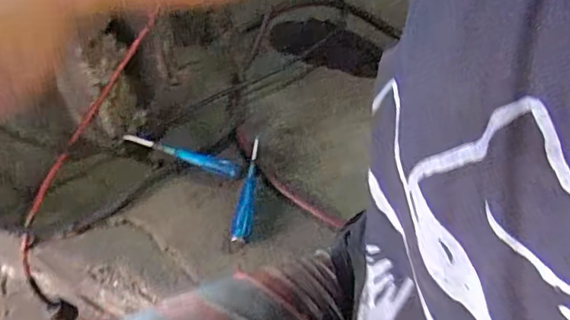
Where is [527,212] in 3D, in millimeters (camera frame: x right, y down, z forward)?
(118, 26, 242)

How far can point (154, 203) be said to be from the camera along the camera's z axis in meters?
0.76

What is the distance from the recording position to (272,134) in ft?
2.75

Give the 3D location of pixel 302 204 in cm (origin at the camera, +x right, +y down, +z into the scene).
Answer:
(2.8, 6.8, 76.6)

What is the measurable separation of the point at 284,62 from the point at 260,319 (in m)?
0.59

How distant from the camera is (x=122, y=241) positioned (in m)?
0.72

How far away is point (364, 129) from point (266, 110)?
173mm

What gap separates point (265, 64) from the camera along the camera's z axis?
0.93 meters

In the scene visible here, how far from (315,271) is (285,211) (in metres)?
0.25

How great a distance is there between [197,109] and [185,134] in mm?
73

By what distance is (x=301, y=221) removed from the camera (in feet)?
2.46

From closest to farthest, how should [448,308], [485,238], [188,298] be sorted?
[485,238], [448,308], [188,298]

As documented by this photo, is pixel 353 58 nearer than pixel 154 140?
No

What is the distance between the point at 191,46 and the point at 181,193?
324 millimetres

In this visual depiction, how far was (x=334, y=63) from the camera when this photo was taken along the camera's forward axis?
95.0 centimetres

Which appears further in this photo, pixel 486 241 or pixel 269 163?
pixel 269 163

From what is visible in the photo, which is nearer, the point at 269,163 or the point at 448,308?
the point at 448,308

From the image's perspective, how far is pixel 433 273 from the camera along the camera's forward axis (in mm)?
300

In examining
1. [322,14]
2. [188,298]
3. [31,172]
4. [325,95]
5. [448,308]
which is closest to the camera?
[448,308]

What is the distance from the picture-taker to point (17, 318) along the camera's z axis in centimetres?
85.9

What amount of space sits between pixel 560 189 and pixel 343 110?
25.79 inches

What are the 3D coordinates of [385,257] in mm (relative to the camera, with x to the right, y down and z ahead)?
(69, 67, 342)

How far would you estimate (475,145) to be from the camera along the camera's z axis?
10.21 inches
